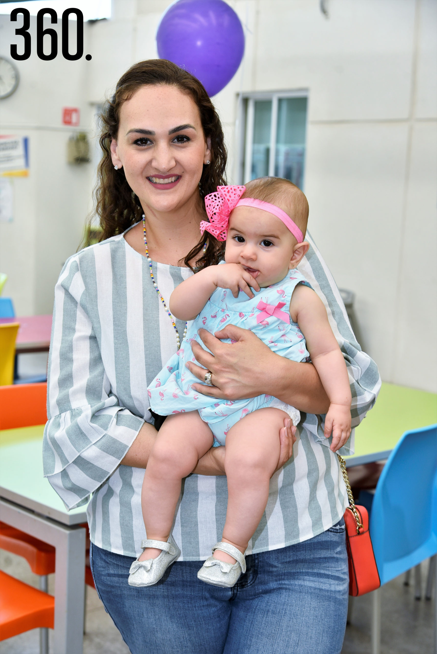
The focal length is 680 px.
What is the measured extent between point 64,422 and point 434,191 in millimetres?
3893

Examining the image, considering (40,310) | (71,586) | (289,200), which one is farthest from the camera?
(40,310)

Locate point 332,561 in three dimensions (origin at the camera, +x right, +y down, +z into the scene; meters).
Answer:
(0.23, 0.47, 1.37)

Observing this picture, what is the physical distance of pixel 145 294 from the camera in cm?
146

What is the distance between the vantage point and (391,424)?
305 centimetres

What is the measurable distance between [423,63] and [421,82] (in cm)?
12

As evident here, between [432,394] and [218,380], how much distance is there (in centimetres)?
258

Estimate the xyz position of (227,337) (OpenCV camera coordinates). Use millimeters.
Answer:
(19, 21, 1375)

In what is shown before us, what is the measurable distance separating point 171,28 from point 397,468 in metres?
3.04

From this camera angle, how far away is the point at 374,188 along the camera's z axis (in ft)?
16.5

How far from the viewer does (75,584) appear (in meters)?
1.92

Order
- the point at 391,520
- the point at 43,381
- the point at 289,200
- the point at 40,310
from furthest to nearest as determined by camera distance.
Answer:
1. the point at 40,310
2. the point at 43,381
3. the point at 391,520
4. the point at 289,200

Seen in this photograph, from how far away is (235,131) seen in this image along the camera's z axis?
6.04m

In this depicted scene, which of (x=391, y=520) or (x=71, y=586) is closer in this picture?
(x=71, y=586)

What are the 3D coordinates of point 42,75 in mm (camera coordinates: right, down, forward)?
(-1892, -2711, 7305)

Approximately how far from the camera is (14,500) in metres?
2.10

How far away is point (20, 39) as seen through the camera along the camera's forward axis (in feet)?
23.8

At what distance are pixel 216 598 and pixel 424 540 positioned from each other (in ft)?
4.60

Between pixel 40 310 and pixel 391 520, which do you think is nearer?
pixel 391 520

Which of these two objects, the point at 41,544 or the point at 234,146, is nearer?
the point at 41,544

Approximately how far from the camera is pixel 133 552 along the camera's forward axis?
1354mm

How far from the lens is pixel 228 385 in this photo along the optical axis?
1.30 m

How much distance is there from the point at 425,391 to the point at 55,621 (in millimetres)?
3336
